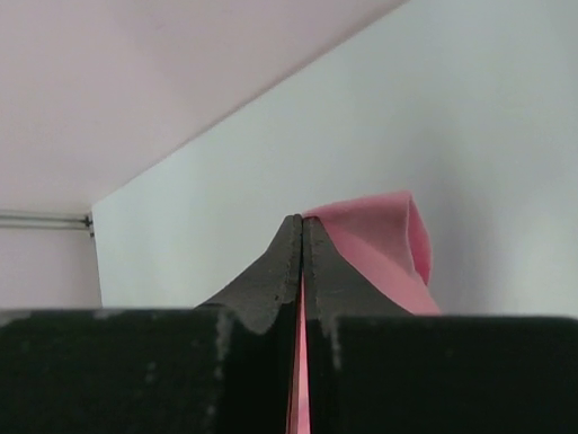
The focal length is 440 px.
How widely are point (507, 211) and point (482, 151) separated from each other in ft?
0.263

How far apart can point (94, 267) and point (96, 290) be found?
58 mm

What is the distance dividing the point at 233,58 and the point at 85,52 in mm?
173

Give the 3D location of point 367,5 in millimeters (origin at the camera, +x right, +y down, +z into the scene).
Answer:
(95, -259, 528)

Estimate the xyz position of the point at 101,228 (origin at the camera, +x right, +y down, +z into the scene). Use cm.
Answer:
(-42.7, 2.5, 100.8)

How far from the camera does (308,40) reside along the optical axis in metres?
0.562

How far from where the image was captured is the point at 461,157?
54.8 cm

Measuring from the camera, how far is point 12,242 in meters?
1.003

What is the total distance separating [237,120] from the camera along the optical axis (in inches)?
30.73

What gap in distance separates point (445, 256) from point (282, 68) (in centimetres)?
33.0

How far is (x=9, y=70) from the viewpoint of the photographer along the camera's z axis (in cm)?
49.8

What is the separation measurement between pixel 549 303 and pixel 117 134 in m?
0.608

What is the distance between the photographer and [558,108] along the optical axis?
0.491 m

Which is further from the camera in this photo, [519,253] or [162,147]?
[162,147]

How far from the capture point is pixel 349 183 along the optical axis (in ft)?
2.094

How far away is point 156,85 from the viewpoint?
0.576 meters

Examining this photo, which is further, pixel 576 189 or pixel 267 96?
pixel 267 96

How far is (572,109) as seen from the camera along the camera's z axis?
482 millimetres

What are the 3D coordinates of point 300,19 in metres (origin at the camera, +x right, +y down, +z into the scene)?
(0.012, -0.239, 0.525)

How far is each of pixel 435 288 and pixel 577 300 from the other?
151 millimetres
